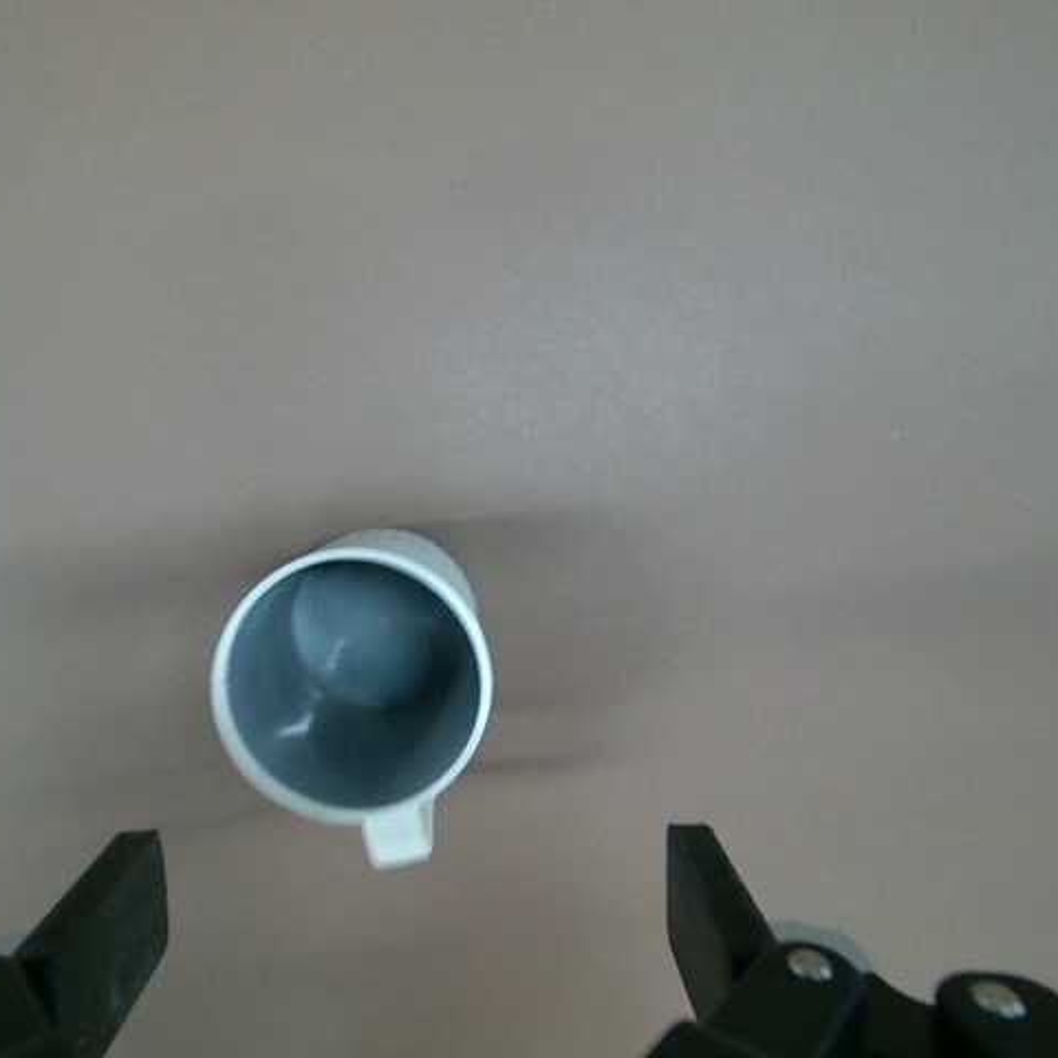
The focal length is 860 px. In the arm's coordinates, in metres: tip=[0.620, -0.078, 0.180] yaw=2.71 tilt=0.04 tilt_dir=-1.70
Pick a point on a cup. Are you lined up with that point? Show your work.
Cup: at (351, 662)
Where the gripper would land: (447, 648)
Gap right in the picture ≈ -0.038 m
Gap up in the picture ≈ -0.005 m
Picture right, in the arm's axes = (cos(yaw), sin(yaw)) = (cos(2.71), sin(2.71)) = (-0.908, 0.418)
Picture up, in the arm's axes = (-sin(yaw), cos(yaw)) = (-0.418, -0.908)
Move = gap right × picture right + gap up × picture up = -0.038 × (-0.908, 0.418) + (-0.005) × (-0.418, -0.908) = (0.037, -0.011) m
Goal = tip + move = (0.620, -0.078) + (0.037, -0.011) = (0.657, -0.089) m
Distance to move = √(0.037² + (-0.011)²) = 0.039 m
Lined up (within 0.02 m)? 0.039 ≥ 0.02, so no
